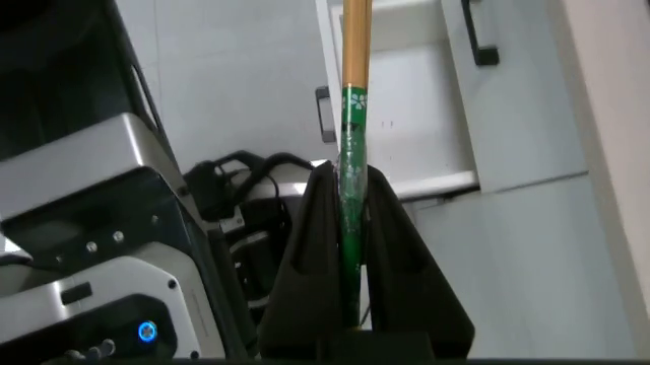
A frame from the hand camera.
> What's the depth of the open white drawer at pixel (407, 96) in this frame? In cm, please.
Roughly 64.1 centimeters from the viewpoint.
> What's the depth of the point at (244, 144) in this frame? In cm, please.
Roughly 105.5 centimeters from the viewpoint.
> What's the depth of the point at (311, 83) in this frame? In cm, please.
Roughly 104.9 centimeters from the viewpoint.
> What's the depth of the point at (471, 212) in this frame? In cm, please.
Roughly 48.9 centimeters from the viewpoint.
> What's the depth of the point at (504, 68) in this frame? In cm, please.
Roughly 34.1 centimeters from the viewpoint.
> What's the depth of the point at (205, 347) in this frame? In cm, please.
Roughly 25.7 centimeters from the viewpoint.
